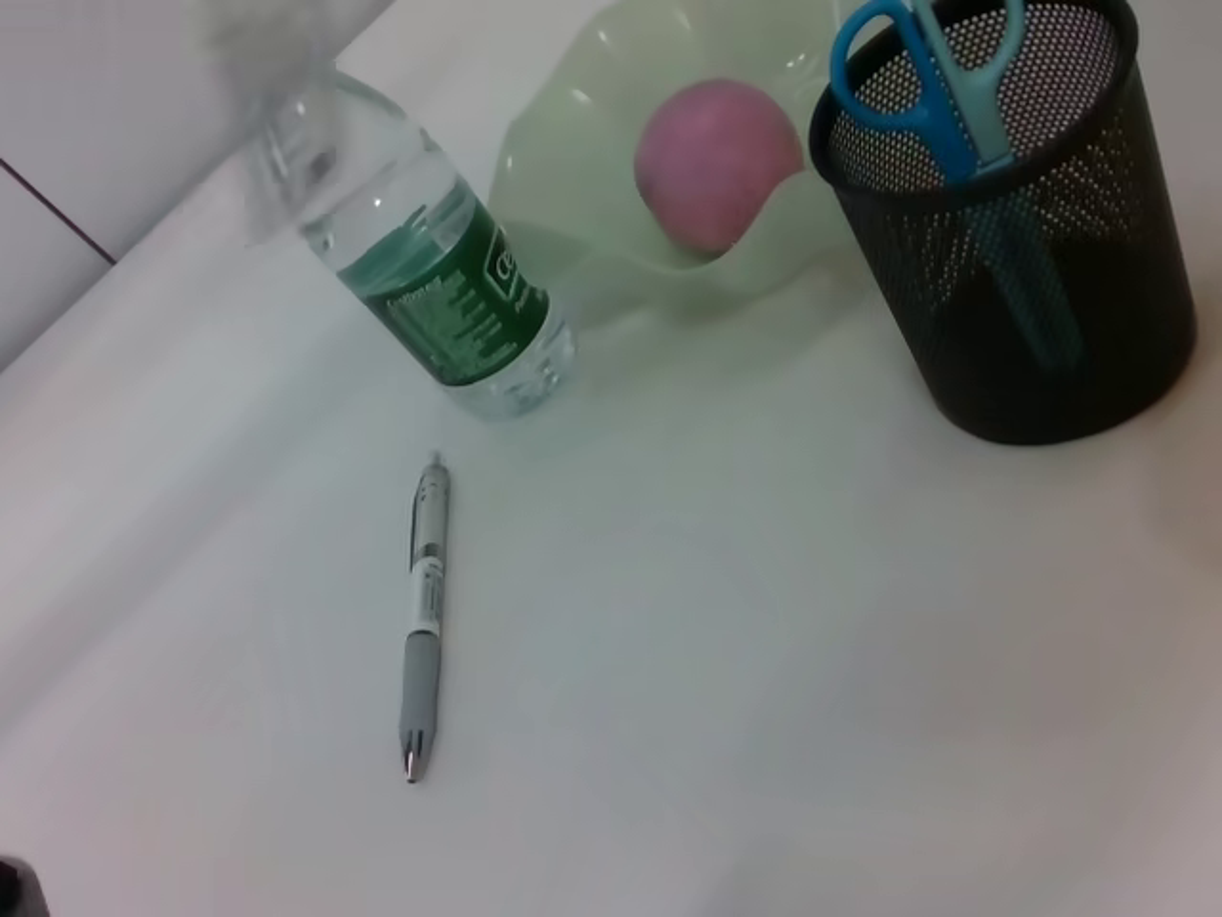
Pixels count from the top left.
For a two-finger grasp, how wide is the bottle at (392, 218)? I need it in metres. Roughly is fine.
0.06
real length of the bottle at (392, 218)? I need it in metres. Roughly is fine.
0.15
